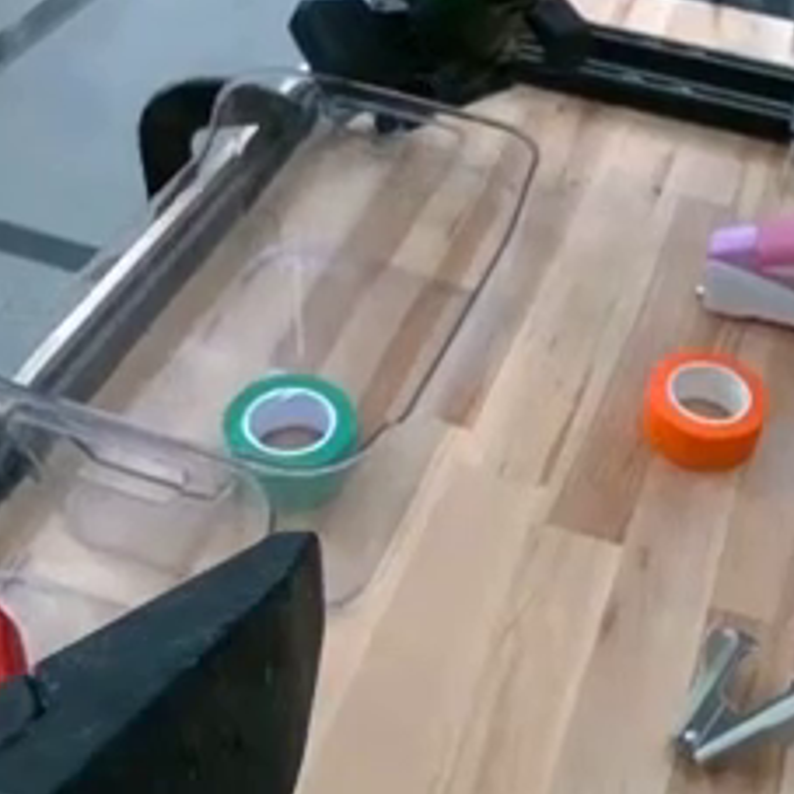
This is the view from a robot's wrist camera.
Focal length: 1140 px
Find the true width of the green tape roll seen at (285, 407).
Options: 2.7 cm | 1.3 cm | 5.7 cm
5.7 cm
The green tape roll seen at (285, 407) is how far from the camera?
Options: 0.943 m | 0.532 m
0.532 m
